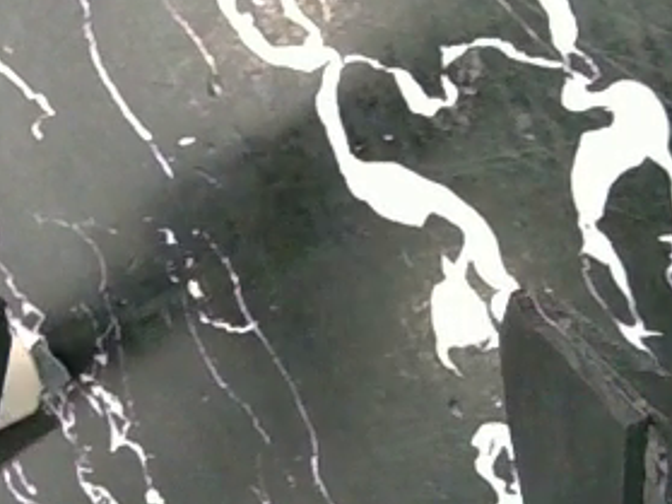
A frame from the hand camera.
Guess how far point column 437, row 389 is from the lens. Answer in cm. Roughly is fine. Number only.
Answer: 22
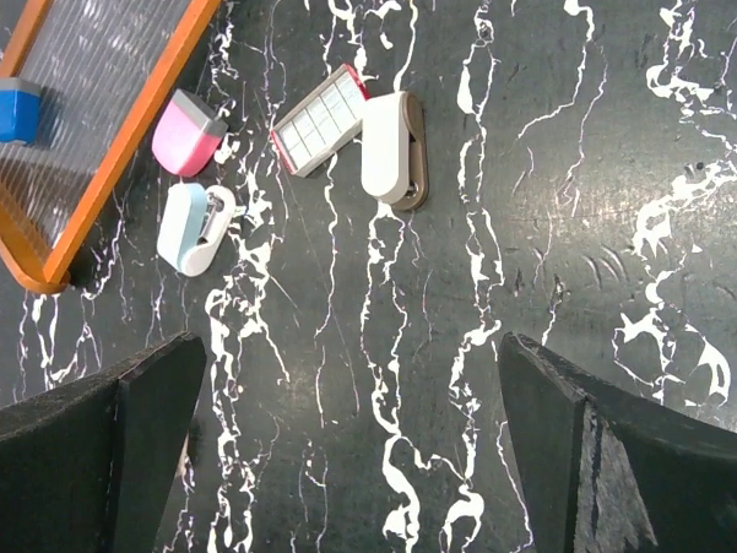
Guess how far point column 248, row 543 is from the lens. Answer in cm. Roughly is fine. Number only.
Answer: 38
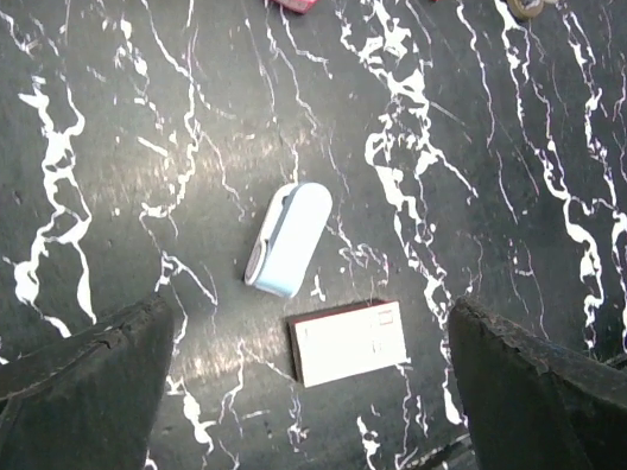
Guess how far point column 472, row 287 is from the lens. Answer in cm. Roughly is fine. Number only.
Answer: 36
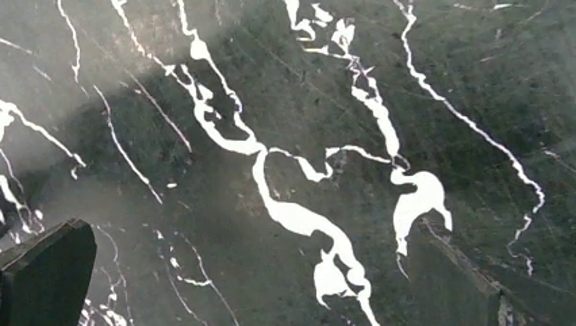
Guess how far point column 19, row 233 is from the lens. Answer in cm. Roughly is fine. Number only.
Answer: 28
